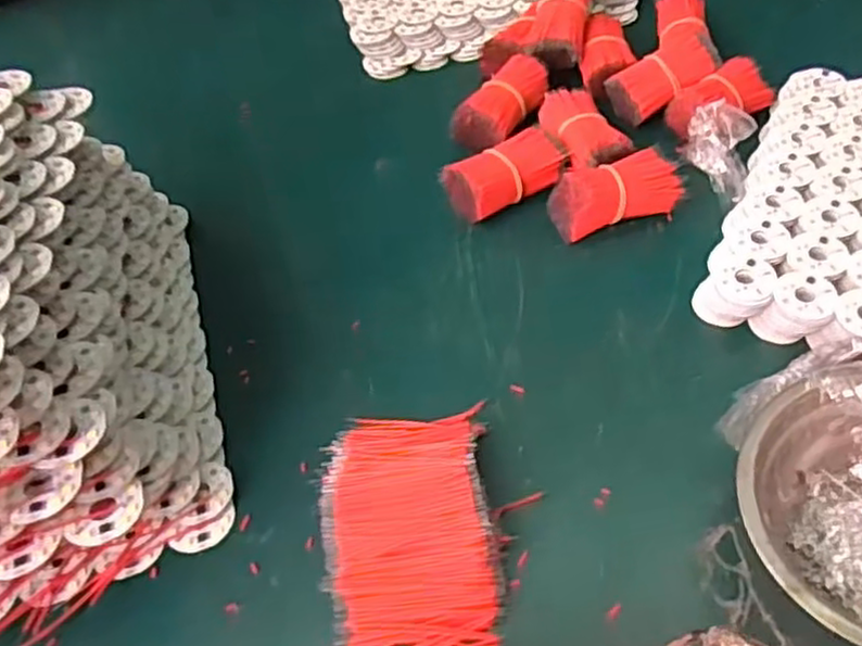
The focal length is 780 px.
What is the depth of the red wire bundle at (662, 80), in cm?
51.1
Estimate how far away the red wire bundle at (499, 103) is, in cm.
51.9
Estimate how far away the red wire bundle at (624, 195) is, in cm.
45.7
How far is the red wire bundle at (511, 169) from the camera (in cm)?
47.1
